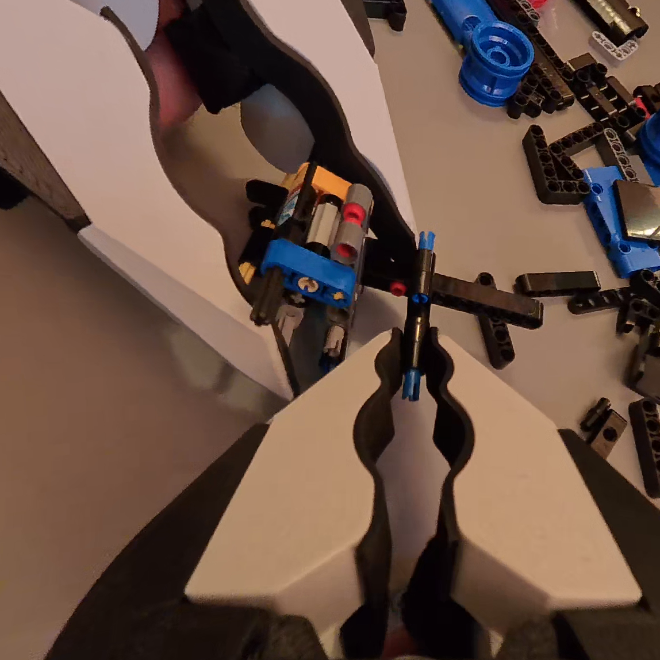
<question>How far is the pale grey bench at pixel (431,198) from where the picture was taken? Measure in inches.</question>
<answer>About 8.1in.</answer>
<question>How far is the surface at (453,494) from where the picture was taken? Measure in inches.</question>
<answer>About 2.9in.</answer>
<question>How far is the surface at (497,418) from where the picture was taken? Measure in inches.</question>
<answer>About 3.5in.</answer>
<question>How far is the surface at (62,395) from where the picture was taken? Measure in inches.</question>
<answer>About 6.3in.</answer>
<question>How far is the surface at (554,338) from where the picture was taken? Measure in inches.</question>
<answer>About 7.1in.</answer>
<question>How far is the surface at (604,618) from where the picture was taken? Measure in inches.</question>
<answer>About 2.0in.</answer>
